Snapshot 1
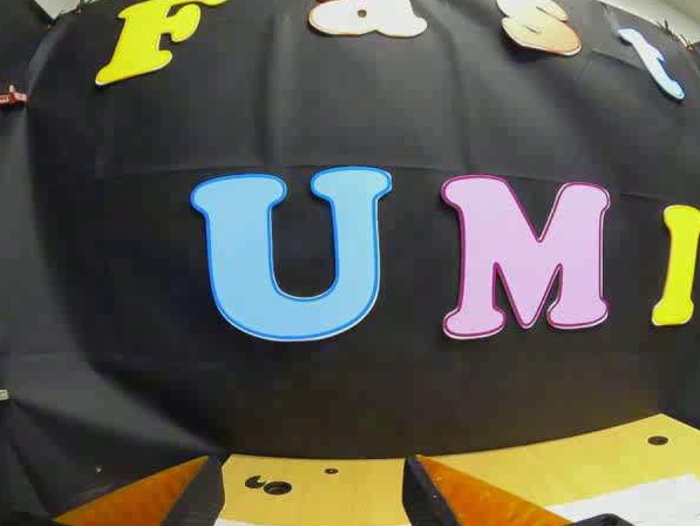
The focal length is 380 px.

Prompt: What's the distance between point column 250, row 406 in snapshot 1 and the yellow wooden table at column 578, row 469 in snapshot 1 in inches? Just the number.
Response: 27.5

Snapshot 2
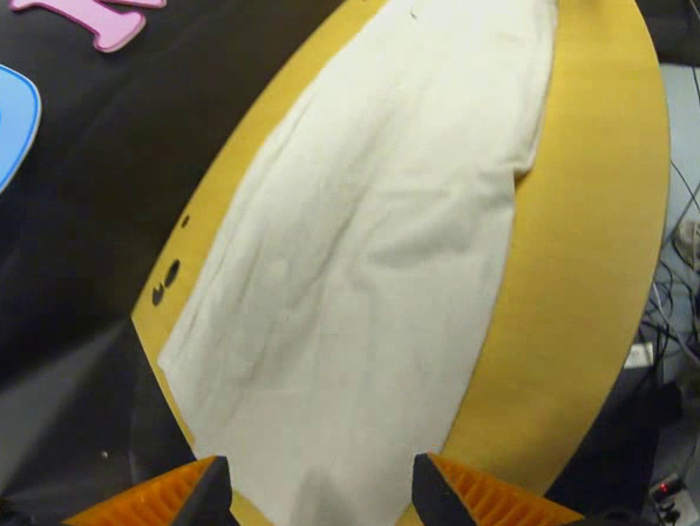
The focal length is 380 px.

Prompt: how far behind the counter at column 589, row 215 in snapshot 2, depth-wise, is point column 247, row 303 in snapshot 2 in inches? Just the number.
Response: 7.4

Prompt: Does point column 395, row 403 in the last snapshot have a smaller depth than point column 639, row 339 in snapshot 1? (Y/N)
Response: Y

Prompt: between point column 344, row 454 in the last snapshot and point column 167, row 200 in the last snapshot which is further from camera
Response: point column 167, row 200 in the last snapshot

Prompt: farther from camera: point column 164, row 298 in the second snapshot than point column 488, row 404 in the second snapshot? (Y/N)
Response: Y

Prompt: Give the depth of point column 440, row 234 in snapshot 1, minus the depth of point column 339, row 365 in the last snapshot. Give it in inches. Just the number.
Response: 15.0

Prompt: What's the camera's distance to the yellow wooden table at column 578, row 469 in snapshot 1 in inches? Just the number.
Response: 21.7

